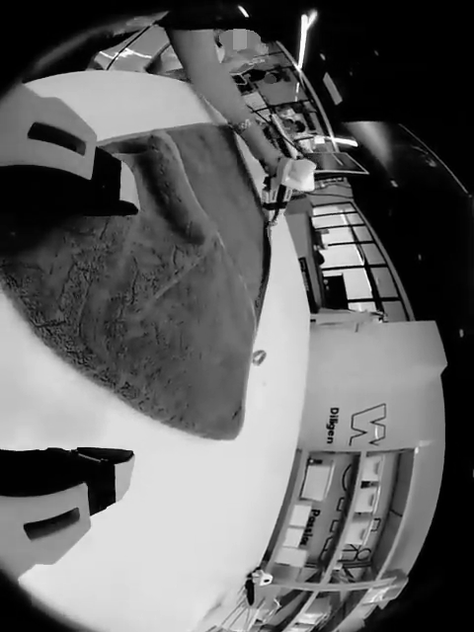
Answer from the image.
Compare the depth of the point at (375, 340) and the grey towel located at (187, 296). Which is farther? The point at (375, 340)
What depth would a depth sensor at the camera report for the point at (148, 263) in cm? 16 centimetres
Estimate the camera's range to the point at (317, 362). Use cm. 258 centimetres
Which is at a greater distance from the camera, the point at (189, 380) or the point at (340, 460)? The point at (340, 460)
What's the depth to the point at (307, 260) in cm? 219 centimetres
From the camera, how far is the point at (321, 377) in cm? 247 centimetres
